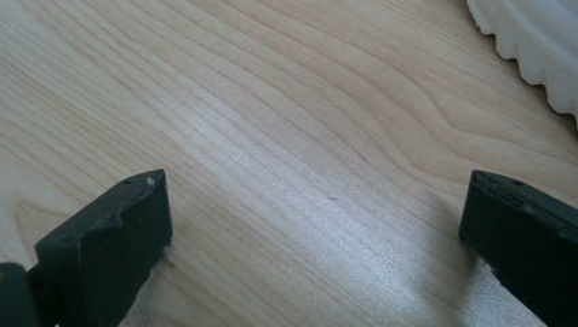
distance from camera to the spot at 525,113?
12.0 cm
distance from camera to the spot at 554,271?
6.2 cm
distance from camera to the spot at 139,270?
7.1 cm
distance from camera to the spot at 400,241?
9.9 cm
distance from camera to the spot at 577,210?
6.6 cm
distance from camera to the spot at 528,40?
11.9 cm
